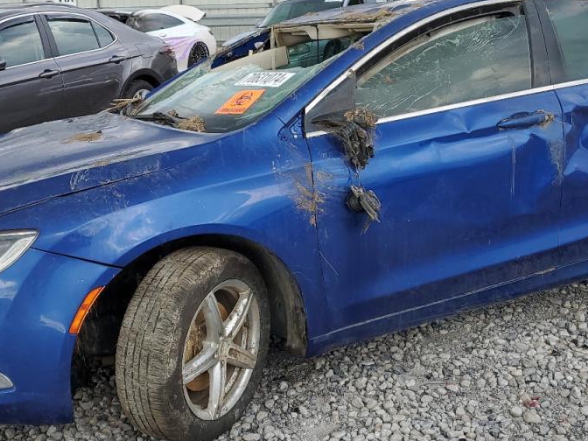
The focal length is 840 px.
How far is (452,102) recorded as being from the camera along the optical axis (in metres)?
3.36

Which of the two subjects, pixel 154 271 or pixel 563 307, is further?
pixel 563 307

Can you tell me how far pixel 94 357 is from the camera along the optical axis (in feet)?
10.3

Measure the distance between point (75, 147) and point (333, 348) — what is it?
4.20 feet

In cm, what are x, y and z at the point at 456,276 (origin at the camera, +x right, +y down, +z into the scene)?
(66, 23, 337)

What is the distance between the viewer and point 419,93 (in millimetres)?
3331

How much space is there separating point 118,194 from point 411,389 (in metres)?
1.43

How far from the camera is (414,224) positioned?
10.6ft

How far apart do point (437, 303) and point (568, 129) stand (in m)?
0.95

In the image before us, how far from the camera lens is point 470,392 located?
11.0 feet

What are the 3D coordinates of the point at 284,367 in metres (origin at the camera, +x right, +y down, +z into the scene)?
(-0.04, 0.64, 3.67)

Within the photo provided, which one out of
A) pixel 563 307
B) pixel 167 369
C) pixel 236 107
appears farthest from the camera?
pixel 563 307

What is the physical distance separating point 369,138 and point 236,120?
53 centimetres

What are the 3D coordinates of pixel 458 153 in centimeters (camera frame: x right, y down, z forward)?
(65, -27, 329)

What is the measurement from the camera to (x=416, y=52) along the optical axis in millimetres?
3390

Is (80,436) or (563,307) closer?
(80,436)

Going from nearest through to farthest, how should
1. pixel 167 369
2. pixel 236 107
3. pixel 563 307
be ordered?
pixel 167 369 → pixel 236 107 → pixel 563 307

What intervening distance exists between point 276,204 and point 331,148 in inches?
12.6

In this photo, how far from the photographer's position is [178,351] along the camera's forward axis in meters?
2.84

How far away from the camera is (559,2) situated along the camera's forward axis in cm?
372

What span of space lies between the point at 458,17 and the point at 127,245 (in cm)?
173

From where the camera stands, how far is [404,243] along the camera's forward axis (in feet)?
10.6
